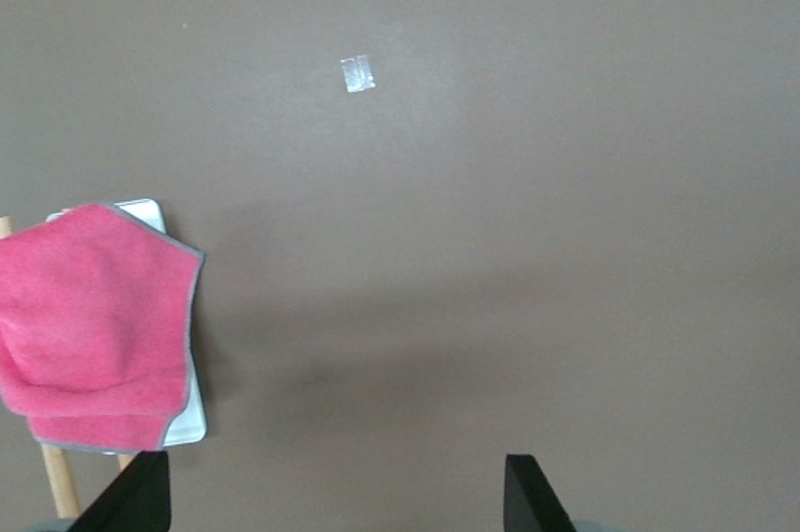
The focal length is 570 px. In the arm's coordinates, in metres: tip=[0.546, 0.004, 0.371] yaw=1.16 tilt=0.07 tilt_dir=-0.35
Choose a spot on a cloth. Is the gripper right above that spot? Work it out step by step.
Cloth: at (68, 316)
Spot straight below the gripper: (363, 255)
Gap right in the picture ≈ -0.215 m
Gap up in the picture ≈ -0.020 m
Picture right, in the arm's axes = (cos(yaw), sin(yaw)) = (cos(1.16), sin(1.16)) = (0.399, 0.917)
Picture up, in the arm's axes = (-sin(yaw), cos(yaw)) = (-0.917, 0.399)
Move = gap right × picture right + gap up × picture up = -0.215 × (0.399, 0.917) + (-0.020) × (-0.917, 0.399) = (-0.067, -0.205) m
New position = tip + move = (0.546, 0.004) + (-0.067, -0.205) = (0.479, -0.201) m
Distance to move = √((-0.067)² + (-0.205)²) = 0.216 m
Lined up (within 0.02 m)? 0.216 ≥ 0.02, so no
